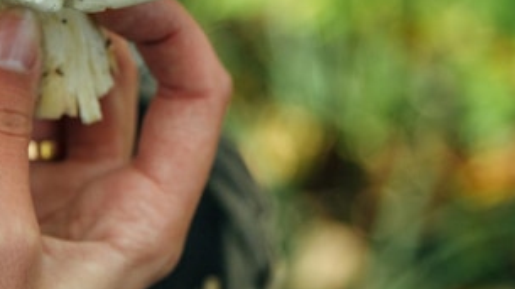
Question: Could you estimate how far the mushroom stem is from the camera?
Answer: 390 mm.

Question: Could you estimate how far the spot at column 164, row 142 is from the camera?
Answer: 402 mm.

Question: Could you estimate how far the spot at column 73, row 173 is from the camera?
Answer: 430 mm.

